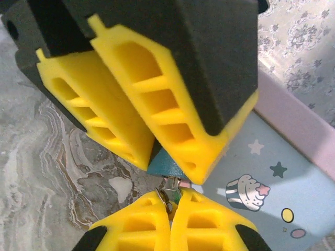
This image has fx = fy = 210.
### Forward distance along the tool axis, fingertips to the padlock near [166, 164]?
Approximately 0.7 centimetres.

